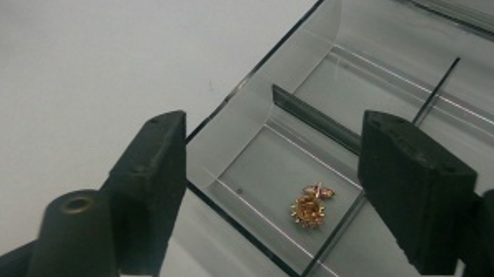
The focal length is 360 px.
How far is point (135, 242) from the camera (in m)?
0.070
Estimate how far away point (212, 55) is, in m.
0.217
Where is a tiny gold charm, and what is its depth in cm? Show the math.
Position in the image: (308, 206)
Opposite edges: (301, 225), (322, 188)
Apparent span = √((322 − 301)² + (225 − 188)²) = 43 px
True span ≈ 1.9 cm
Distance from the camera = focal length × true span / apparent span = 360 × 1.9 / 43 = 15.9 cm
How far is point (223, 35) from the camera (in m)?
0.223
